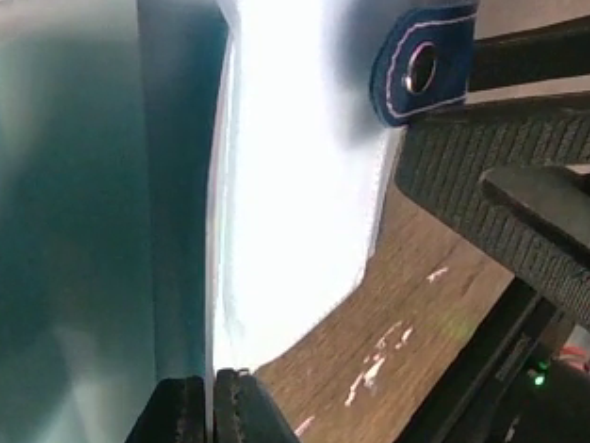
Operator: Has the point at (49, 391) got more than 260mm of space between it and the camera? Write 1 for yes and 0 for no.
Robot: 0
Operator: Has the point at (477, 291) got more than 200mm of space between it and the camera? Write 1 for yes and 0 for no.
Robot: 1
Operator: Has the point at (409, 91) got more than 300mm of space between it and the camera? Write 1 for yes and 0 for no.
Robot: 0
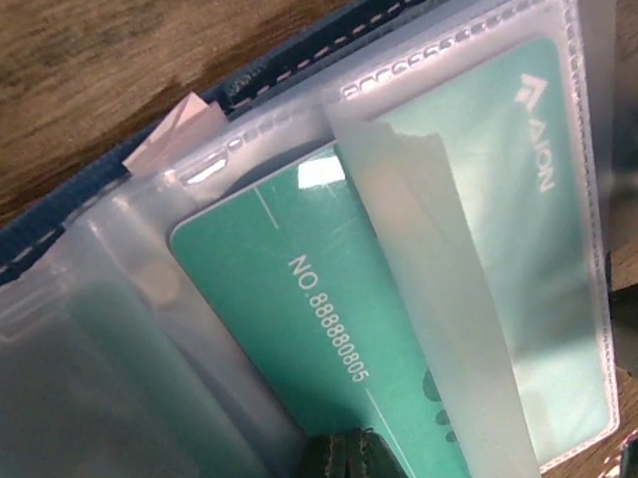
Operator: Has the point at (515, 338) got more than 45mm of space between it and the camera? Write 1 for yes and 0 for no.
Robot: 1
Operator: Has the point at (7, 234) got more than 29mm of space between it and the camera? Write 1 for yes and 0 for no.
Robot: 1
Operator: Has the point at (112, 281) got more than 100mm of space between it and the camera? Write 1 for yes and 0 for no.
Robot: 0
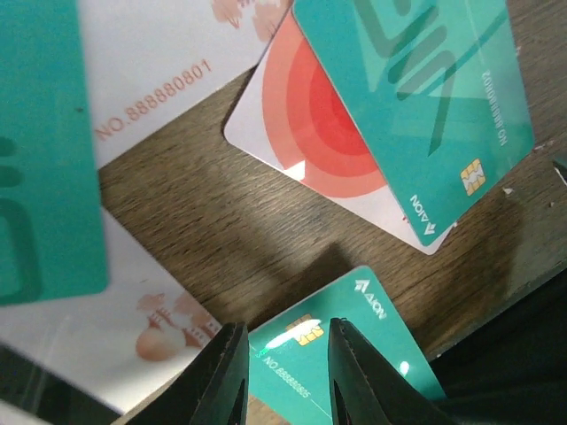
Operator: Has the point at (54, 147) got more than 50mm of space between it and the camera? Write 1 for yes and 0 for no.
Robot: 1
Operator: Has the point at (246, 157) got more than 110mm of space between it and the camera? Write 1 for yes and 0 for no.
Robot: 0
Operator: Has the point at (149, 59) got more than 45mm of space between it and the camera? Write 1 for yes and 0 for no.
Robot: 1
